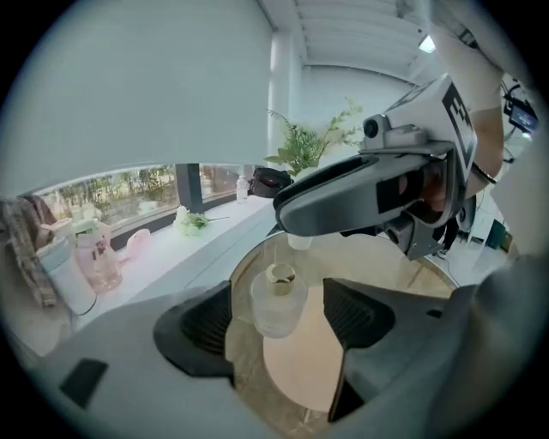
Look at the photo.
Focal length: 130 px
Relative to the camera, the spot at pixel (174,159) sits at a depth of 46 cm.
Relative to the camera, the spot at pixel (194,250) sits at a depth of 41 cm.
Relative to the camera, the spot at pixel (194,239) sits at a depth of 47 cm.
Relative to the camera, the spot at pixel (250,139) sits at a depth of 96 cm.
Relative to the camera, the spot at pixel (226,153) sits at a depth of 76 cm.
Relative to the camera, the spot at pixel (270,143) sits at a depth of 125 cm.
